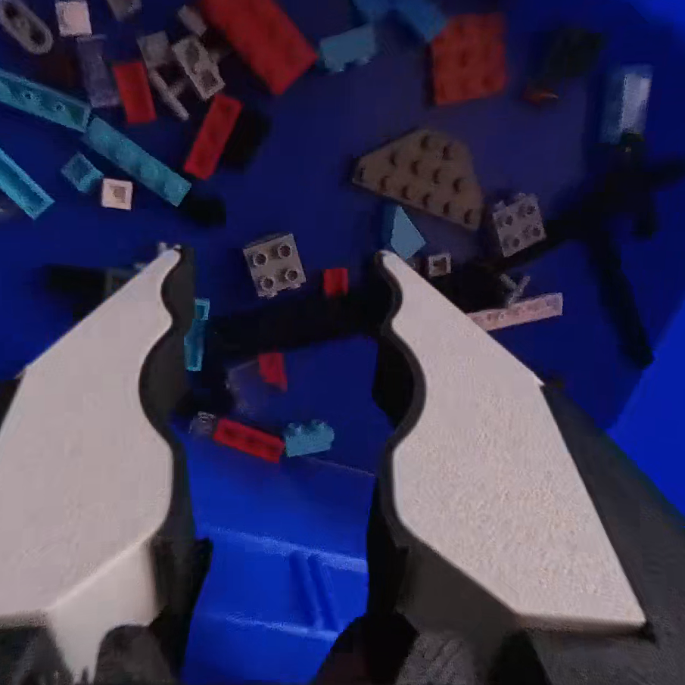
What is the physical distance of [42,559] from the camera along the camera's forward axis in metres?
0.066

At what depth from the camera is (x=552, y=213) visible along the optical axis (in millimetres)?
219

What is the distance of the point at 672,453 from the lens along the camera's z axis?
236 mm

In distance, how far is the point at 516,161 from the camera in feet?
0.683

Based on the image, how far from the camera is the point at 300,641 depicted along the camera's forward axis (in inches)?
5.98

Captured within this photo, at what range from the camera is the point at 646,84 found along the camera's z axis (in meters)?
0.203

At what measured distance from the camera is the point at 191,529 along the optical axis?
83mm

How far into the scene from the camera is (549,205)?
0.218m
